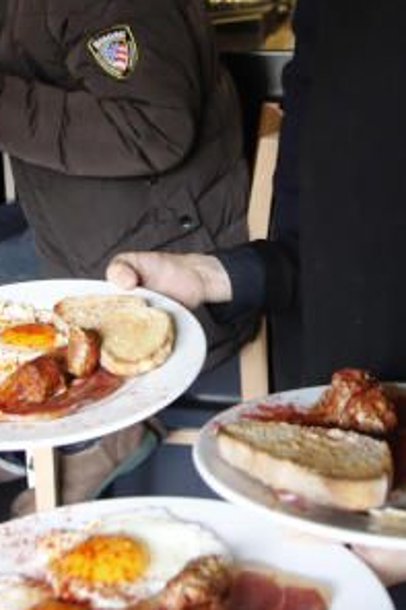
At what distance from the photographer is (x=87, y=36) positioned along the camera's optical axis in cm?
221

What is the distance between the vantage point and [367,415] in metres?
1.06

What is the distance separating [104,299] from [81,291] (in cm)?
15

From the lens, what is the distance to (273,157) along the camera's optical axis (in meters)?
2.14

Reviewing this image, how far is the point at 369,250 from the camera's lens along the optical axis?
128 cm

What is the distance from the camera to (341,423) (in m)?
1.07

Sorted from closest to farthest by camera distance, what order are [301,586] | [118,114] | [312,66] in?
[301,586] → [312,66] → [118,114]

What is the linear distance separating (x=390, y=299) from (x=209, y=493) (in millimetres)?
1487

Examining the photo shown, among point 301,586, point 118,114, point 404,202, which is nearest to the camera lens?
point 301,586

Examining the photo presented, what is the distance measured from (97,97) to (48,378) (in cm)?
101

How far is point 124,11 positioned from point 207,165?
0.41 meters

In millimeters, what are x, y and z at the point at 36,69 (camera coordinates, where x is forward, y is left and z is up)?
(2358, 378, 535)

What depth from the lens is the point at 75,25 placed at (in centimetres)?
224

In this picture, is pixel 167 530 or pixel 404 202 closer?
pixel 167 530

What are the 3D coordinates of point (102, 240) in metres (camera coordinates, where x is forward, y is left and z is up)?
(2.36, 0.23, 0.15)

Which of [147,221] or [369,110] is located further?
[147,221]

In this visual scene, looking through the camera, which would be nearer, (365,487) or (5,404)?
(365,487)

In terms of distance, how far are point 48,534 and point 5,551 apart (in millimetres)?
43

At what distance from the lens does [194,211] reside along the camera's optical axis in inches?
93.7

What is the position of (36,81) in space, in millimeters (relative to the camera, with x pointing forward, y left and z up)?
(2316, 371, 498)

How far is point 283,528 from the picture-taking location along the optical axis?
100cm

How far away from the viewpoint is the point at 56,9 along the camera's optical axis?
224cm

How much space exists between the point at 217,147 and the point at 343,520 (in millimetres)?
1620
